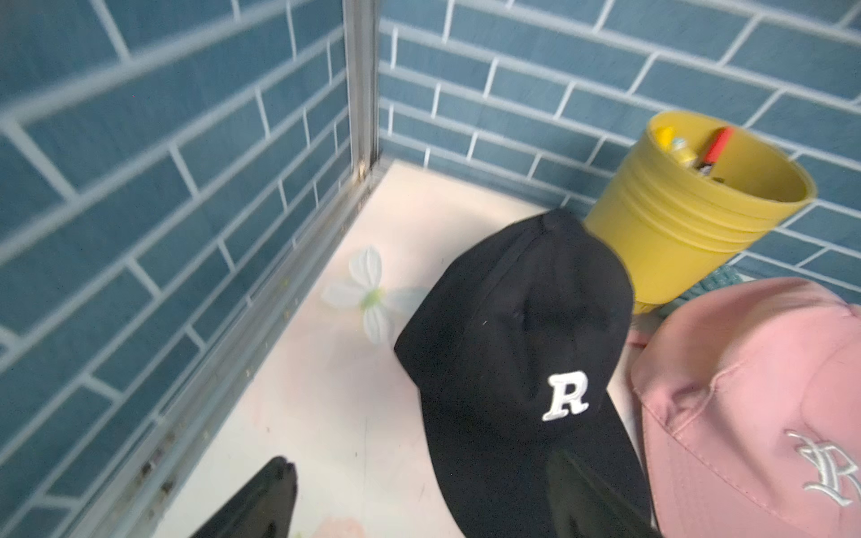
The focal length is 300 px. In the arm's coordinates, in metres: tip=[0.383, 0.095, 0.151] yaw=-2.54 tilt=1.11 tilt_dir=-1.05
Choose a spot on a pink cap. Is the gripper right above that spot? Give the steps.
Pink cap: pixel (745, 372)
Where the gripper would land: (387, 496)
Error right in the image: about 0.247 m
Error up in the image: about 0.065 m
Image right, in the arm's axes = (cos(yaw), sin(yaw)) = (cos(-2.54), sin(-2.54)) = (-0.824, -0.566)
Image up, in the arm's axes = (-sin(yaw), cos(yaw)) = (0.566, -0.824)
Move = error right * image right + error up * image up = 0.247 * (-0.824, -0.566) + 0.065 * (0.566, -0.824) = (-0.167, -0.193) m
Target = tip + move = (0.383, 0.095) + (-0.167, -0.193) = (0.216, -0.098) m
Distance to move = sqrt((-0.167)^2 + (-0.193)^2) = 0.255 m
Lined up (within 0.02 m)? 0.255 >= 0.02, so no
